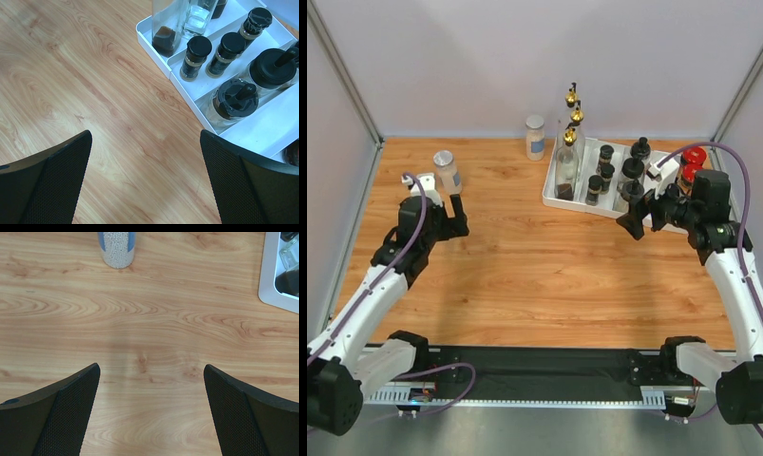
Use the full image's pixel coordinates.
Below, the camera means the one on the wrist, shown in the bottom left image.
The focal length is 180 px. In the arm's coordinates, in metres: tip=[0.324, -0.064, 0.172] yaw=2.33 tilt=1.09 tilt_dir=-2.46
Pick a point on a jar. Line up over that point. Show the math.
Jar: pixel (117, 248)
Where the gripper would land: (138, 379)
Gap right in the image ≈ -0.040 m
Gap up in the image ≈ 0.194 m
Image right, in the arm's axes = (cos(yaw), sin(yaw)) = (cos(2.33), sin(2.33)) = (-0.688, 0.725)
Image up, in the arm's axes = (-sin(yaw), cos(yaw)) = (-0.725, -0.688)
Move = gap right · image right + gap up · image up = -0.040 · (-0.688, 0.725) + 0.194 · (-0.725, -0.688) = (-0.113, -0.162) m
New position = tip + move = (0.324, -0.064) + (-0.113, -0.162) = (0.211, -0.226) m
Distance to move = √((-0.113)² + (-0.162)²) = 0.198 m
Lined up to begin with (within 0.02 m)? 0.198 ≥ 0.02, so no
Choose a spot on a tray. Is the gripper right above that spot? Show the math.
Tray: pixel (267, 274)
Where the gripper would land: (138, 379)
Gap right in the image ≈ 0.245 m
Gap up in the image ≈ 0.203 m
Image right, in the arm's axes = (cos(yaw), sin(yaw)) = (cos(2.33), sin(2.33)) = (-0.688, 0.725)
Image up, in the arm's axes = (-sin(yaw), cos(yaw)) = (-0.725, -0.688)
Move = gap right · image right + gap up · image up = 0.245 · (-0.688, 0.725) + 0.203 · (-0.725, -0.688) = (-0.316, 0.038) m
New position = tip + move = (0.324, -0.064) + (-0.316, 0.038) = (0.008, -0.026) m
Distance to move = √((-0.316)² + 0.038²) = 0.318 m
Lined up (within 0.02 m)? 0.318 ≥ 0.02, so no
